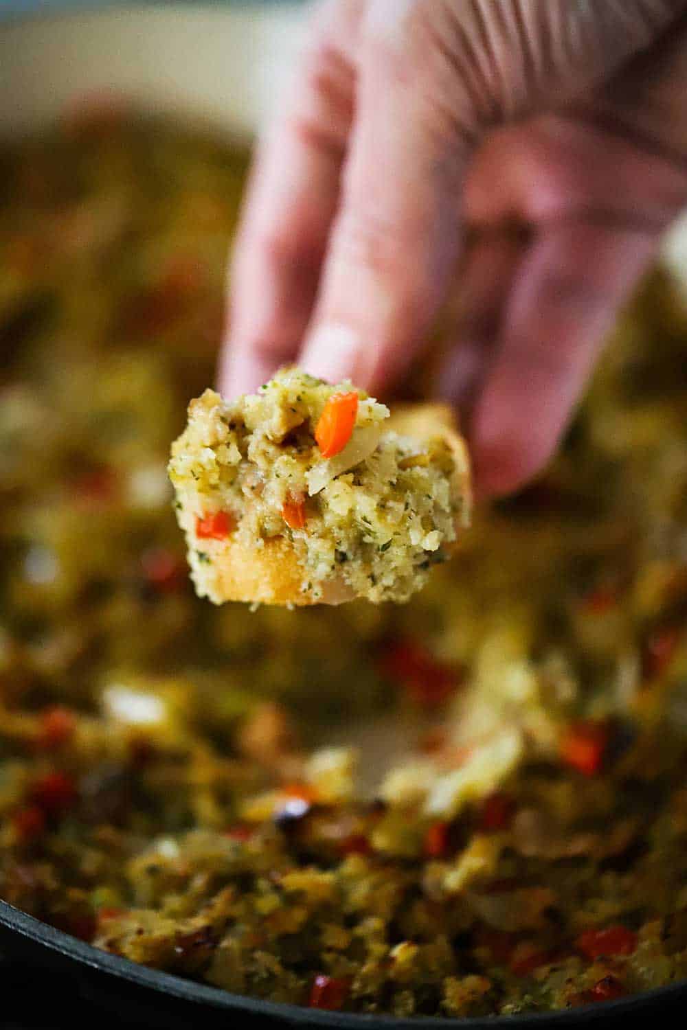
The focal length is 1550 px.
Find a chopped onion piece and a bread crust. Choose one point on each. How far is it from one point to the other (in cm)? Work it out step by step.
Chopped onion piece: at (344, 459), depth ≈ 20.7 cm
Bread crust: at (279, 552), depth ≈ 21.1 cm
Gap in the image plane ≈ 1.5 cm
Depth gap = 21.1 − 20.7 = 0.4 cm
Total distance = √(gap in the image plane² + depth gap²) = √(1.5² + 0.4²) = 1.6 cm
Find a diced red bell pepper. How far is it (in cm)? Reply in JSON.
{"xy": [419, 673], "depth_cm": 30.2}
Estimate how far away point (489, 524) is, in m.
0.309
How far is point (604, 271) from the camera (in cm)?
29.3
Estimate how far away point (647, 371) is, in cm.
33.7
